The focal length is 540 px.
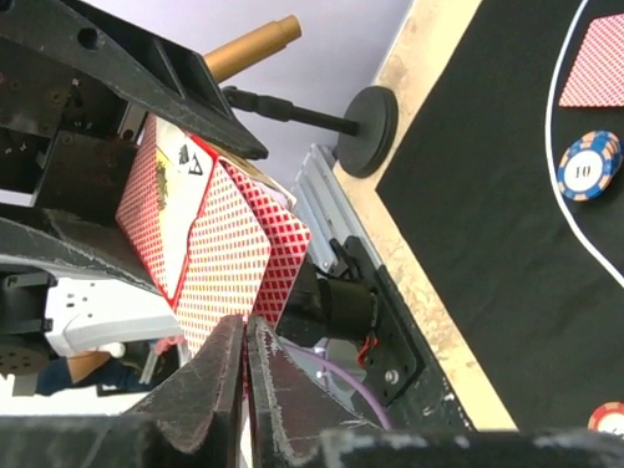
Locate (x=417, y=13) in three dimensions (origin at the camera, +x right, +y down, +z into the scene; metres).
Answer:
(0.114, -0.244, 0.624)

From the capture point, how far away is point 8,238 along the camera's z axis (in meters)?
0.219

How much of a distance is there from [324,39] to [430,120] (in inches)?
8.37

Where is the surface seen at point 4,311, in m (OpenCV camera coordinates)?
(-0.285, 0.072, 0.467)

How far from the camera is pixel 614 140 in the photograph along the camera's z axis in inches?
15.11

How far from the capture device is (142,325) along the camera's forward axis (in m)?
0.494

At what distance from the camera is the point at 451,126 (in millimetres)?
539

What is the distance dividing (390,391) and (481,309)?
133 mm

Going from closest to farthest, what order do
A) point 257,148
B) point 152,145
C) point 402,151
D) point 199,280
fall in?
point 199,280
point 257,148
point 152,145
point 402,151

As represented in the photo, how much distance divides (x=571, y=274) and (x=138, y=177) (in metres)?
0.306

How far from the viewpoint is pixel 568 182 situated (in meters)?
0.398

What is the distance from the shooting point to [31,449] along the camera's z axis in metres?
0.030

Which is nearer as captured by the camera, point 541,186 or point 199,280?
point 199,280

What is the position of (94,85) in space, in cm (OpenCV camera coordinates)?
(-10.4, -7.1, 24.9)

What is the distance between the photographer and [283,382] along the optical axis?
9.3cm

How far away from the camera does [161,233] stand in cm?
22.2

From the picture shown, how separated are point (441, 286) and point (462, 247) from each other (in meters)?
0.043

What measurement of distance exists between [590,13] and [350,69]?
0.350 m

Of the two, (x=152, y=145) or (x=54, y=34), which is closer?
(x=54, y=34)

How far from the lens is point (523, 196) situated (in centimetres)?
44.9

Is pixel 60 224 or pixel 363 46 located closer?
pixel 60 224

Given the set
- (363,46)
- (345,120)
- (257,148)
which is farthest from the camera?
(363,46)
